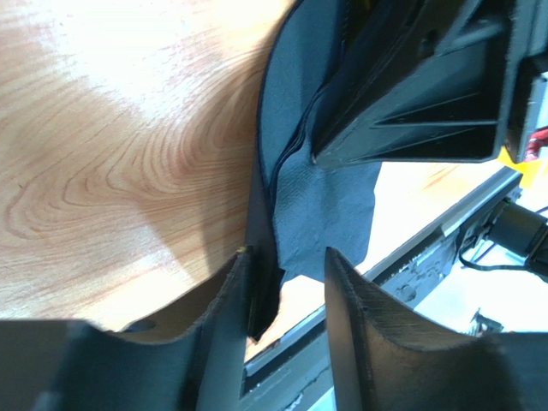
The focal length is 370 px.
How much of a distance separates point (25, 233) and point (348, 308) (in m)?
0.10

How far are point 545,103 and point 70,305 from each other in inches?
7.15

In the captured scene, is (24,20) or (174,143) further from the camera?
(174,143)

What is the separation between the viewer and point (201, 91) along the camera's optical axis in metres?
0.13

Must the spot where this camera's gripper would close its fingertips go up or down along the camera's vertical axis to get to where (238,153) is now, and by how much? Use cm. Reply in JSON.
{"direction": "up", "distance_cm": 4.2}

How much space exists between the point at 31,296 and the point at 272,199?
10.2 centimetres

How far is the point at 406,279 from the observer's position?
398mm

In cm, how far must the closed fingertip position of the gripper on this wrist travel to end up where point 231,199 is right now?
3.8

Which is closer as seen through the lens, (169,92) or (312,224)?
(169,92)

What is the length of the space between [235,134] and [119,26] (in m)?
0.06

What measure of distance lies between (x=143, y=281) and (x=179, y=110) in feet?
0.24

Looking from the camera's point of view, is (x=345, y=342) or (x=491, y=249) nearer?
(x=345, y=342)

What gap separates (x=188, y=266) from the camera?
171 millimetres

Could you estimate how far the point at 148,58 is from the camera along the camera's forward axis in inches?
4.52

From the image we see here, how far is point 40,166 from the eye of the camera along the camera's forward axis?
0.11m

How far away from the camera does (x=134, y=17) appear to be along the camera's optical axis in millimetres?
107

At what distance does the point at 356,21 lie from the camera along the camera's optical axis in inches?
6.38

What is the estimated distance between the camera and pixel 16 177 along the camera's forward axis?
107 millimetres

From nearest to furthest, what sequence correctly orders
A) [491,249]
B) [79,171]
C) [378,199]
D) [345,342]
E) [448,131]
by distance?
1. [345,342]
2. [79,171]
3. [448,131]
4. [378,199]
5. [491,249]

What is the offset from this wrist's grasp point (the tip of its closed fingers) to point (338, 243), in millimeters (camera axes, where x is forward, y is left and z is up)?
(87, -36, -5)

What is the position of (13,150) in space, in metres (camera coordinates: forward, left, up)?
(0.103, 0.071, 0.015)

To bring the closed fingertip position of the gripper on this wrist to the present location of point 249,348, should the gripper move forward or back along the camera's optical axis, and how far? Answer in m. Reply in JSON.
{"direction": "forward", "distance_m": 0.098}

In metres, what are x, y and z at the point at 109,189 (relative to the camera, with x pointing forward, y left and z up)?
(0.127, 0.056, 0.005)

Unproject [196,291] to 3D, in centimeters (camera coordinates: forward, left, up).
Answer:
(9.7, 2.0, -2.3)

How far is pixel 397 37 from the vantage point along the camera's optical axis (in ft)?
0.45

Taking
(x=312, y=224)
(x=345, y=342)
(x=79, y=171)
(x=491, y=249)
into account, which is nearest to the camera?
(x=345, y=342)

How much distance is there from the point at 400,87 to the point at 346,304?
86mm
